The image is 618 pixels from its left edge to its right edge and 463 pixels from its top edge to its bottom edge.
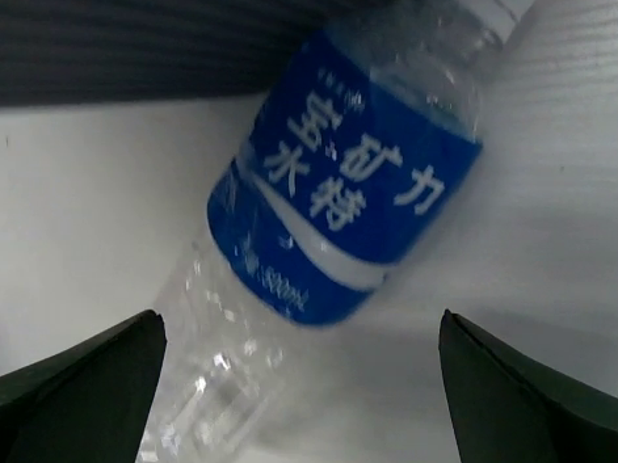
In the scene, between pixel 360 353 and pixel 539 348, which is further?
pixel 360 353

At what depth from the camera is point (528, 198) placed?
167 millimetres

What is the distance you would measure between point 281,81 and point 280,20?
0.015 metres

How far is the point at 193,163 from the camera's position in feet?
0.737

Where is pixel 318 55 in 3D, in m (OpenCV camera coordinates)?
(0.002, -0.044, 0.134)

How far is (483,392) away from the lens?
10.8 cm

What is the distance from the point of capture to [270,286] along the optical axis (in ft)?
0.476

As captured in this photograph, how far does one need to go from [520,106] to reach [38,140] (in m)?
0.228

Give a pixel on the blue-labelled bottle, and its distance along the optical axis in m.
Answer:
(335, 209), 0.133 m

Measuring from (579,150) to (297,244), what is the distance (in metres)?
0.094

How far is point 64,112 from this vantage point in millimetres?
253

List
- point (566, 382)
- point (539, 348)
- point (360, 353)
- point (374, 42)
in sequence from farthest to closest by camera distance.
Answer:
point (360, 353) > point (539, 348) > point (374, 42) > point (566, 382)

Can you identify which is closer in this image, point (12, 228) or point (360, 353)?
point (360, 353)

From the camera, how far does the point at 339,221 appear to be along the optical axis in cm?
13.4

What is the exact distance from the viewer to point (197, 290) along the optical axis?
0.237 m

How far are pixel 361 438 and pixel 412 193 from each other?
126 millimetres

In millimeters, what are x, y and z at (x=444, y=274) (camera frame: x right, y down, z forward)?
(49, 16, 184)

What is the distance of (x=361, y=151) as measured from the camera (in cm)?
12.8
